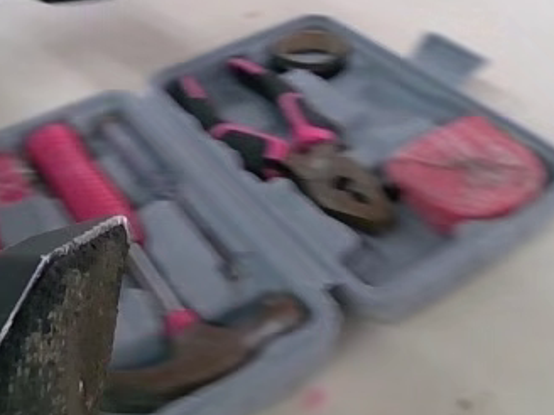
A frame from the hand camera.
[request] Of point 63,88 and point 360,167, is the latter farther from the camera?
[A] Yes
[B] No
[reply] B
[request] Point 461,108 is further than point 156,279 by how much?
[A] 0.035 m
[B] 0.126 m
[C] 0.066 m
[reply] C
[request] Find the depth of point 139,304.
[A] 0.129 m
[B] 0.242 m
[reply] B
[request] From where this photo was taken, how far away is point 363,149?
[A] 0.610 m
[B] 1.226 m
[C] 0.303 m
[D] 2.465 m
[reply] C
[request] How far is point 48,75 from me, looking through this camera?
[A] 0.416 m
[B] 0.215 m
[C] 0.808 m
[reply] A
